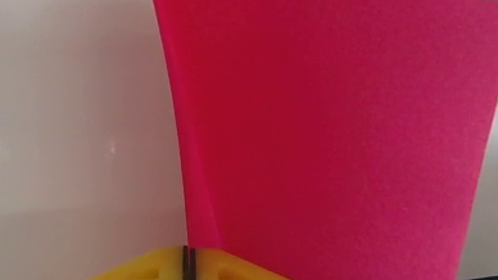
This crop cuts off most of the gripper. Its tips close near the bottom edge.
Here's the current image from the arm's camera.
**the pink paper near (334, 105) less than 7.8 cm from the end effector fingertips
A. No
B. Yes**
B

